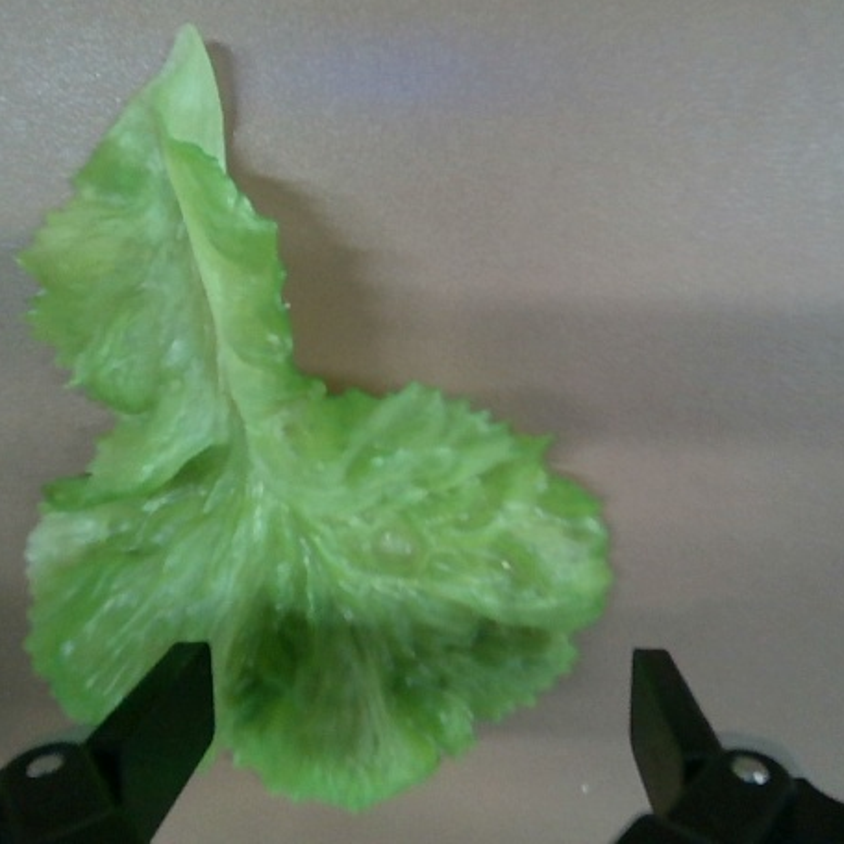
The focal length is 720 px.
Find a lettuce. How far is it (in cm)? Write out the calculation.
Pixel: (382, 561)
Endpoints: (26, 248), (457, 752)
Size in pixels = √((457 - 26)² + (752 - 248)²) = 663 px
Real size ≈ 14.7 cm
Depth = focal length × real size / size in pixels = 720 × 14.7 / 663 = 16.0 cm
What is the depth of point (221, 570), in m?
0.156
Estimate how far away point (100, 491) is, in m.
0.154
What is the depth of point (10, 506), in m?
0.164
